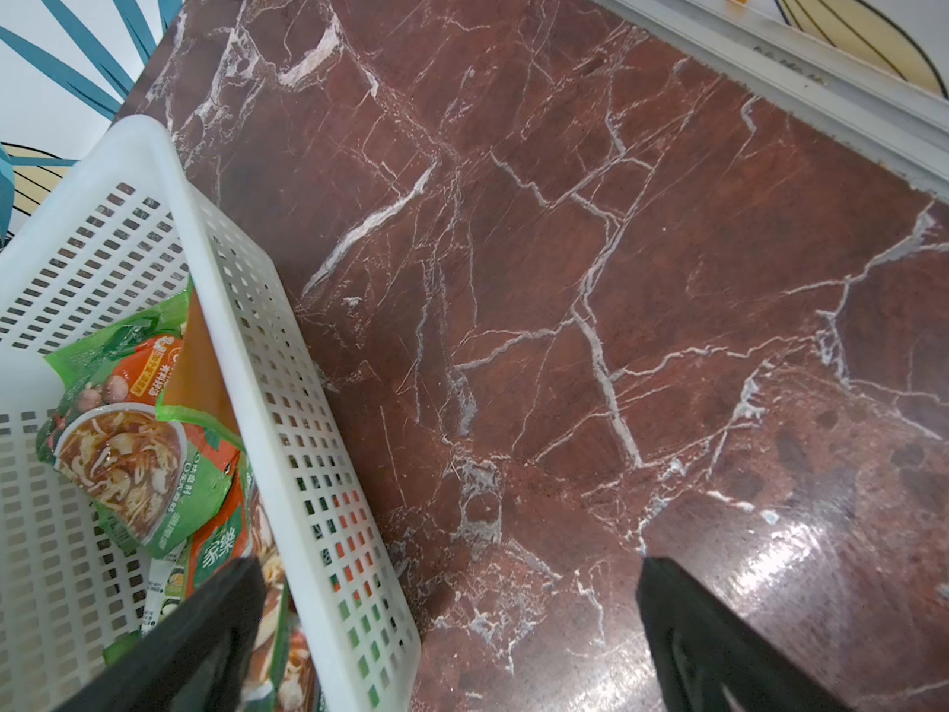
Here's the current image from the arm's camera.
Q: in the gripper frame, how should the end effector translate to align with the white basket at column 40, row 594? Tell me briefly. 266 mm left and 161 mm down, roughly.
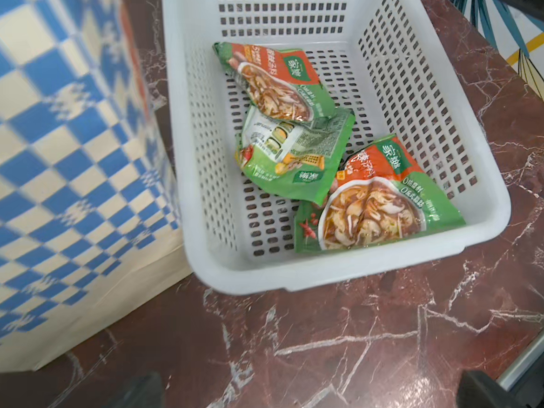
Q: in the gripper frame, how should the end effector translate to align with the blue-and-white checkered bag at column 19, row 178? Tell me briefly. 98 mm left and 48 mm up, roughly.
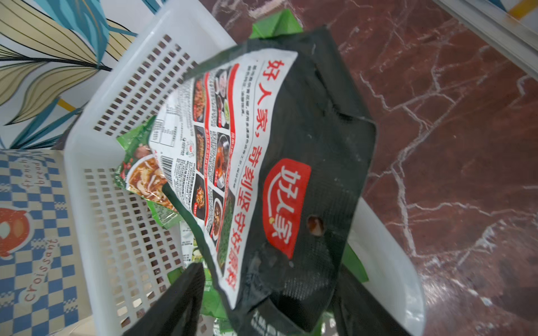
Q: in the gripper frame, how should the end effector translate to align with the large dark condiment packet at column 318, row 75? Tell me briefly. 24 mm right and 84 mm up, roughly.
